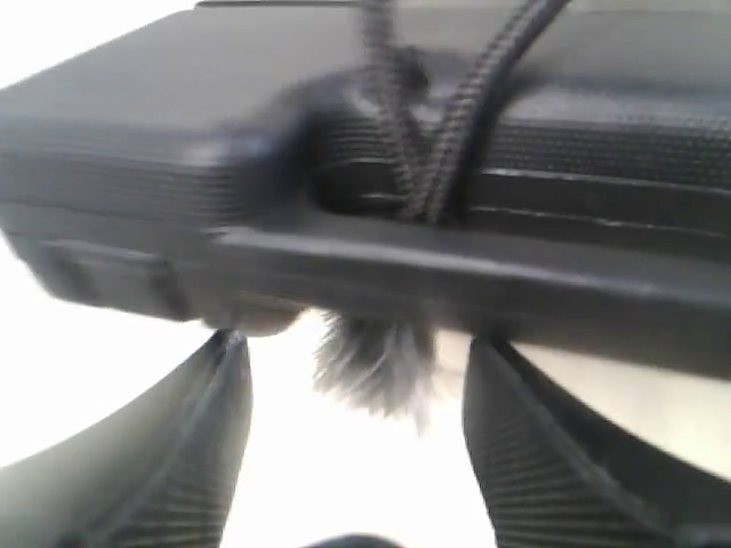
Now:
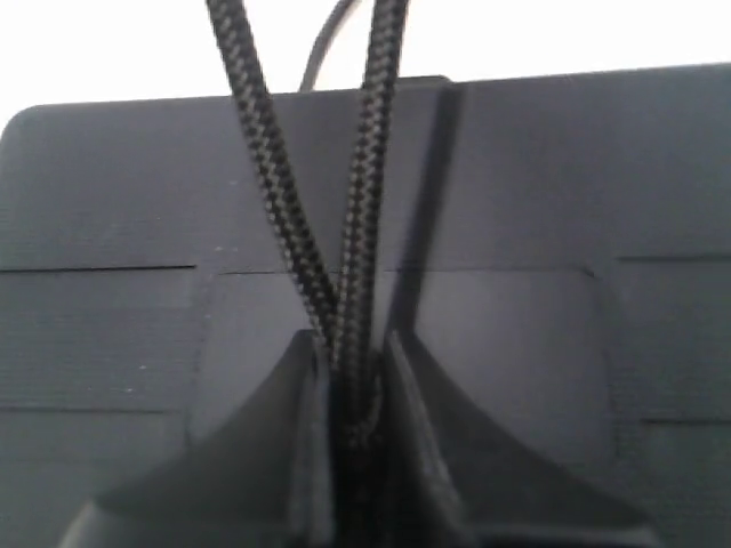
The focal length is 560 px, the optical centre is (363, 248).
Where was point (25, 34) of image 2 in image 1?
out of view
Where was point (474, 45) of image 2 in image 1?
out of view
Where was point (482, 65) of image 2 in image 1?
out of view
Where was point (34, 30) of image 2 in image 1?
out of view
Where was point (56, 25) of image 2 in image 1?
out of view
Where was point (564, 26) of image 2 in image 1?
out of view
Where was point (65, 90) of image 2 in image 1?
out of view
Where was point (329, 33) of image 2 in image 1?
out of view
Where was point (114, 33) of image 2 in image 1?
out of view
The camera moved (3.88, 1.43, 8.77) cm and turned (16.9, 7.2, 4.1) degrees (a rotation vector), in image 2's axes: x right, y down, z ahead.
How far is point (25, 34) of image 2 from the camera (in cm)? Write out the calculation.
Same point in image 1: out of view, so can't triangulate
Depth by eye ≈ 31.0 cm
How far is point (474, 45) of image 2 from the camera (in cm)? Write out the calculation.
Same point in image 1: out of view, so can't triangulate
Depth by eye ≈ 24.1 cm
